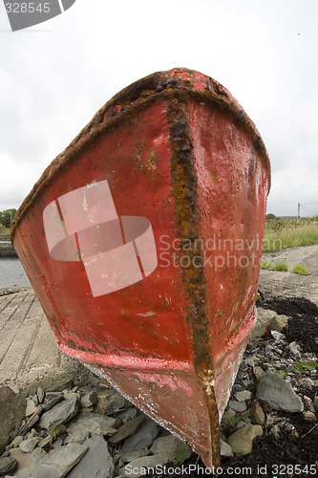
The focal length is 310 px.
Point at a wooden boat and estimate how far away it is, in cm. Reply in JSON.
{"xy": [155, 247], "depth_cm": 113.7}
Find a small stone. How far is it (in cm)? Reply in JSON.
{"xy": [91, 426], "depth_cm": 158.5}
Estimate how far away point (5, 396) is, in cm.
172.6
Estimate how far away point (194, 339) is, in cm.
114.8
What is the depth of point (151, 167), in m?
1.080
